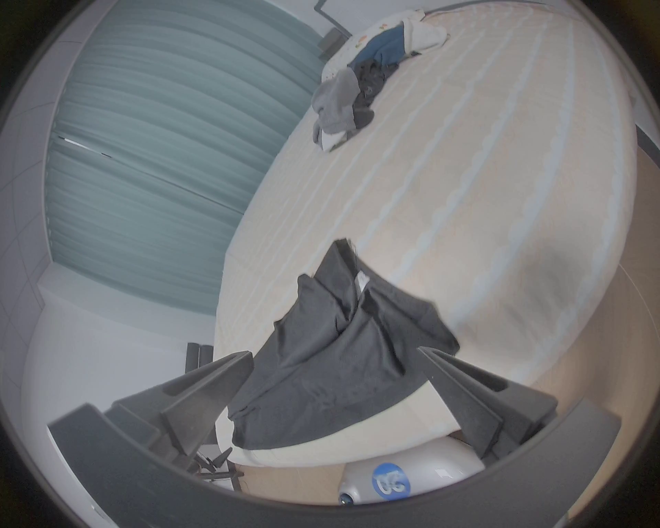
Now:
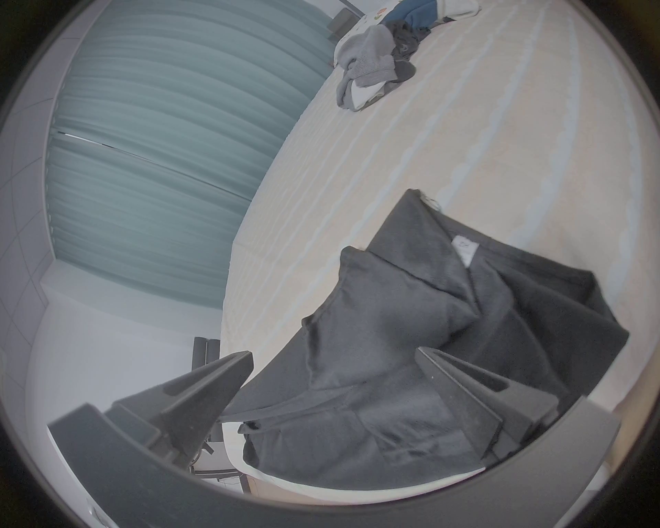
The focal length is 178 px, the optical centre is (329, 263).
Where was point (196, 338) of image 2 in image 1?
[189, 344]
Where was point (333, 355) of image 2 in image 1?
[292, 345]
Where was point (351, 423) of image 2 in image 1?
[299, 389]
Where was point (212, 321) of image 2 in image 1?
[205, 327]
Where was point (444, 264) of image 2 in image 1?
[346, 291]
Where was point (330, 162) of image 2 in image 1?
[302, 198]
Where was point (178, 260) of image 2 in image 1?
[173, 267]
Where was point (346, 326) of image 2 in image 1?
[300, 326]
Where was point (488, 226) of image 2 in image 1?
[378, 266]
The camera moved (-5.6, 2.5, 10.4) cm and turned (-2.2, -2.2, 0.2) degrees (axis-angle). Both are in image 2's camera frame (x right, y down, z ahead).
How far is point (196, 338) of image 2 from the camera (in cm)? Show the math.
Match in image 1: (189, 344)
Lens distortion: too large to triangulate
Depth by eye ~ 170.2 cm
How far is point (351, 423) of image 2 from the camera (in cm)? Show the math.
Match in image 1: (299, 389)
Lens distortion: too large to triangulate
Depth by eye ~ 13.7 cm
